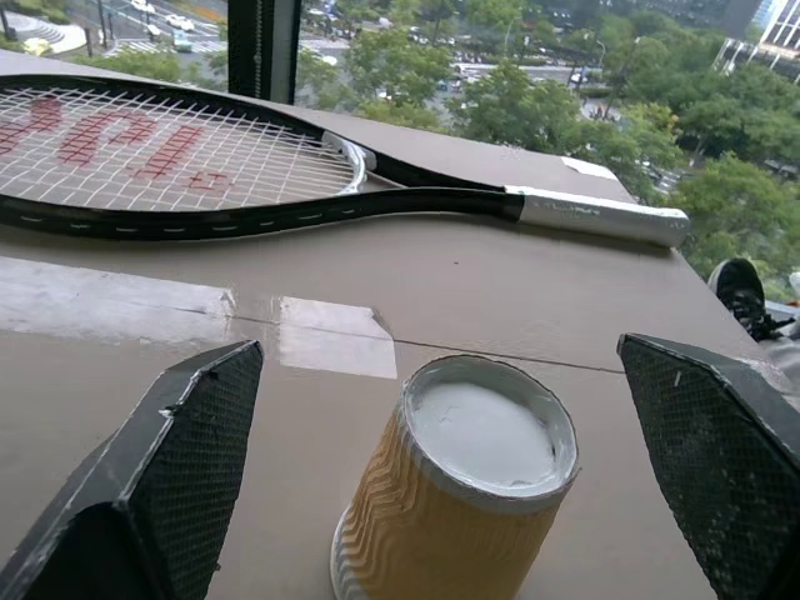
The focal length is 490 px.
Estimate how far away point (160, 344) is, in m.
0.24
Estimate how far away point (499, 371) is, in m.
0.15
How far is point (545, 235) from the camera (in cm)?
43.0
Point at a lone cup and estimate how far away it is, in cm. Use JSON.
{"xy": [455, 494], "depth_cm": 12.0}
